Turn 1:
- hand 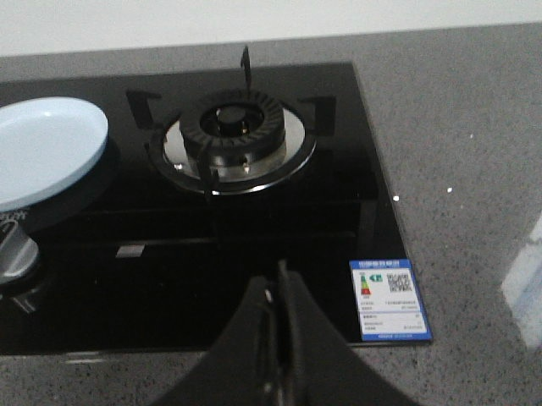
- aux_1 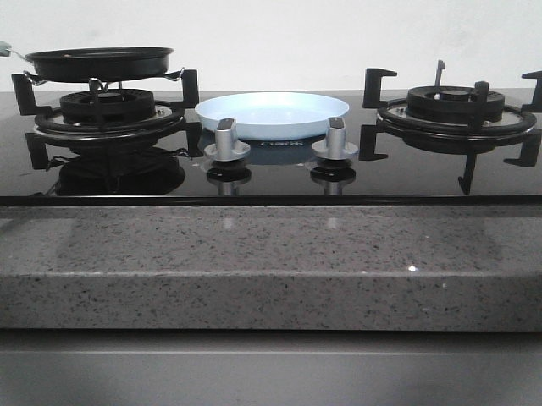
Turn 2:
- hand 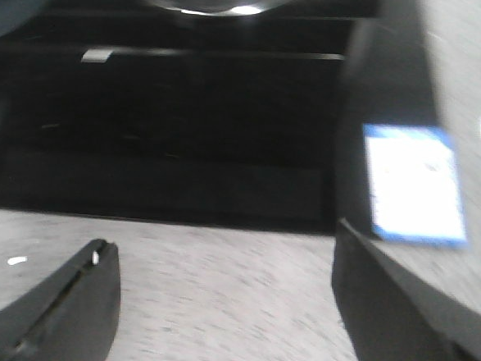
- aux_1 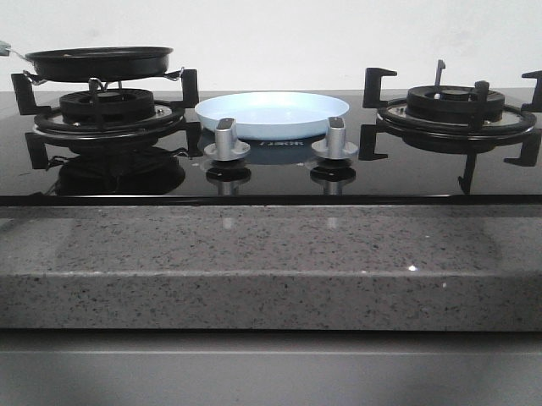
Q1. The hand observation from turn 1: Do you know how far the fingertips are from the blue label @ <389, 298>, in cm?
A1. about 21.4 centimeters

